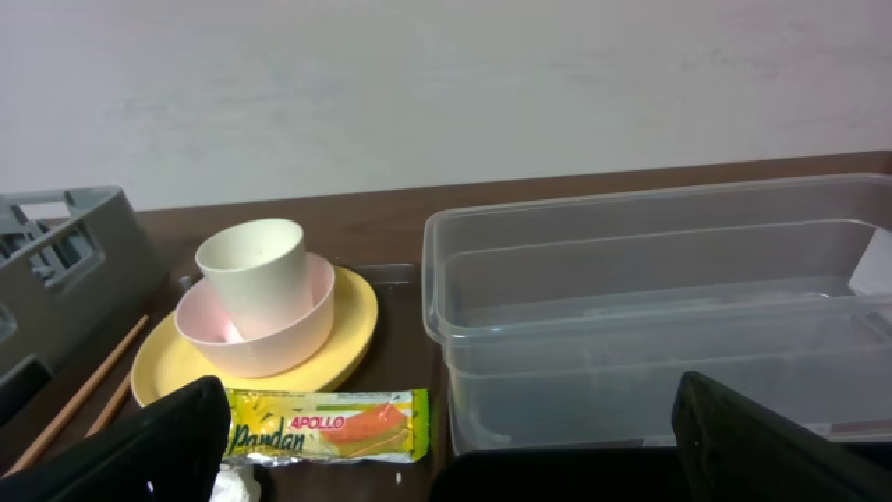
Which way must the camera pan, right or left, for the green-and-orange snack wrapper to leave the frame without ever passing the middle?
a: left
b: right
b
Which side of the green-and-orange snack wrapper is its far side from the gripper, right or left, as the camera sees it?
a: left
b: right
a
Relative to the cup, does the gripper go away from or toward it when sliding slightly left in the camera's view?
a: away from
b: toward
b
